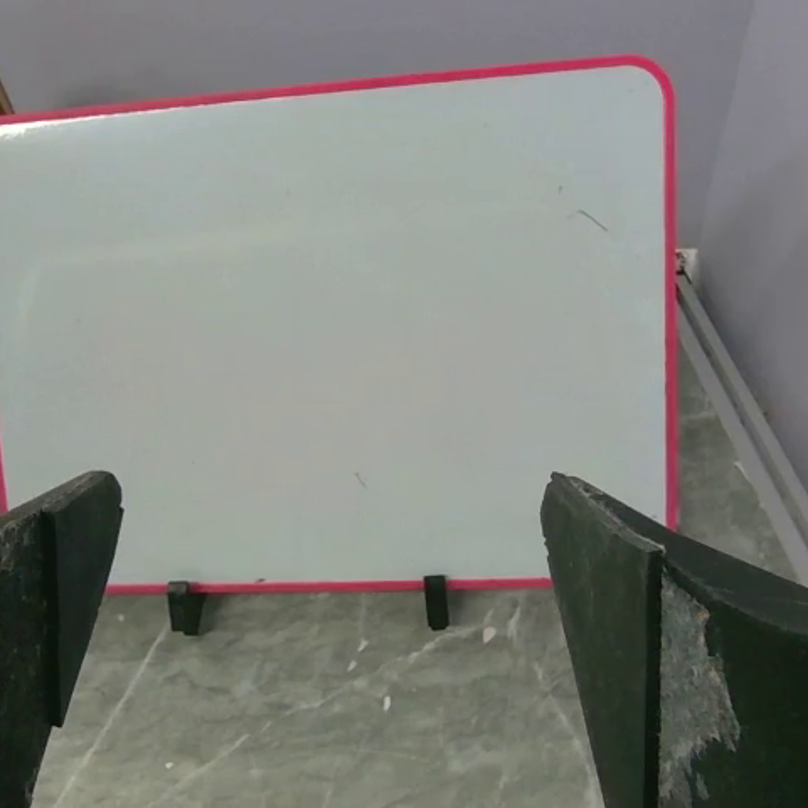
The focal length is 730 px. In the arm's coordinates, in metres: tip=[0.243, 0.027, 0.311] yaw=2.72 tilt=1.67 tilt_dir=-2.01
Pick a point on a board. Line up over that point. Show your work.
Board: at (325, 371)
Where the gripper would land: below the picture
Error right in the picture ≈ -0.031 m
Error up in the picture ≈ 0.228 m
Picture right, in the arm's axes = (cos(yaw), sin(yaw)) = (cos(2.72), sin(2.72)) = (-0.912, 0.409)
Picture up, in the arm's axes = (-sin(yaw), cos(yaw)) = (-0.409, -0.912)
Move = error right * picture right + error up * picture up = -0.031 * (-0.912, 0.409) + 0.228 * (-0.409, -0.912) = (-0.065, -0.221) m
Goal = tip + move = (0.243, 0.027) + (-0.065, -0.221) = (0.178, -0.194) m
Distance to move = sqrt((-0.065)^2 + (-0.221)^2) = 0.230 m
Lined up before moving (within 0.02 m)? 0.230 >= 0.02, so no
